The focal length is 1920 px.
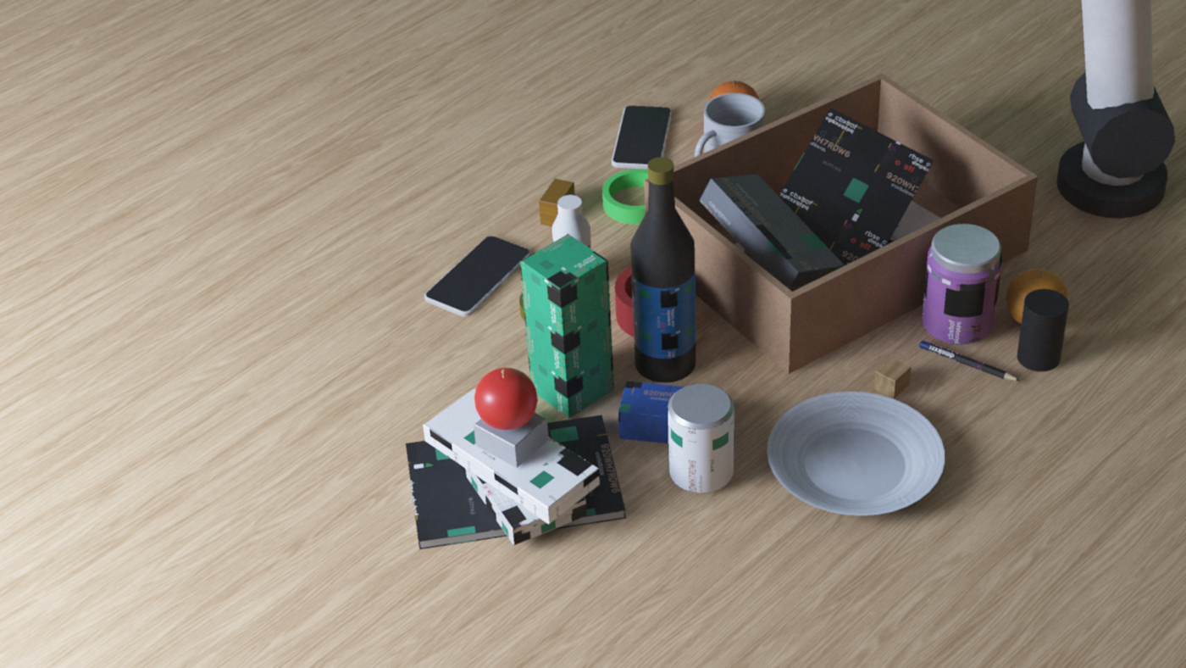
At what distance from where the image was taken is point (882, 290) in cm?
237.3

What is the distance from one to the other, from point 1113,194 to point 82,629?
4.649 feet

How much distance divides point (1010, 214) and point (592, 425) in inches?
24.22

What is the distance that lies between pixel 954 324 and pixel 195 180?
1.086m

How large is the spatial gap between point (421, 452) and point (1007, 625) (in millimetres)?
700

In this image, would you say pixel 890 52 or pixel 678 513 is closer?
pixel 678 513

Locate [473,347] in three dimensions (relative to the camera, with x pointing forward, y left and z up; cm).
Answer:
(241.6, 15.1, -1.7)

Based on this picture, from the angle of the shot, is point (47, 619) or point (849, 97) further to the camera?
point (849, 97)

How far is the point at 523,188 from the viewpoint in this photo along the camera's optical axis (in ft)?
8.741

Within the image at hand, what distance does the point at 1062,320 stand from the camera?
229.0 cm

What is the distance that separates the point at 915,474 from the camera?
2202 mm

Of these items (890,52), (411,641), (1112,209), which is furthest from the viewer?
(890,52)

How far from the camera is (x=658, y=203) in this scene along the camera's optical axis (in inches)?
86.59

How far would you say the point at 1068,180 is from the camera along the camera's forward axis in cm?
257.0

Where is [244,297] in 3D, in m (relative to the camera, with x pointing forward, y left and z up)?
(2.510, 0.456, 0.047)

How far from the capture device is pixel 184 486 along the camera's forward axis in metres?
2.251

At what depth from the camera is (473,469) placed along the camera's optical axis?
218.4 cm
